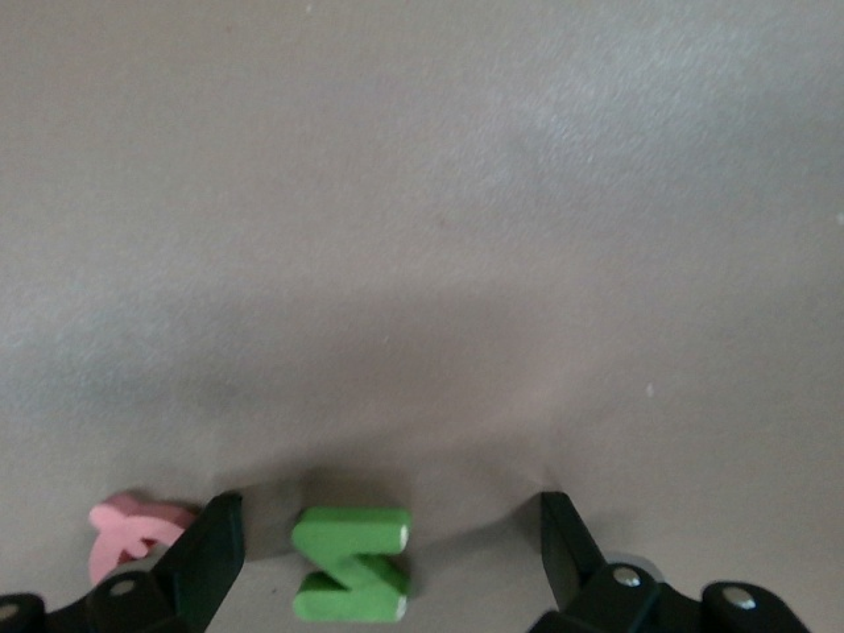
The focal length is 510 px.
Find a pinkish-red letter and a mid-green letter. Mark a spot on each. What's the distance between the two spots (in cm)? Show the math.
Pinkish-red letter: pixel (132, 530), depth ≈ 13.9 cm
Mid-green letter: pixel (350, 565), depth ≈ 13.9 cm
Difference across the image ≈ 6.1 cm
Depth difference = 13.9 - 13.9 = 0.0 cm
Straight-line distance = sqrt(difference across the image^2 + depth difference^2) = sqrt(6.1^2 + 0.0^2) = 6.1 cm
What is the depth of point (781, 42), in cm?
12.7
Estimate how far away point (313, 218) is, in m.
0.133
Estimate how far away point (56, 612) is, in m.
0.103
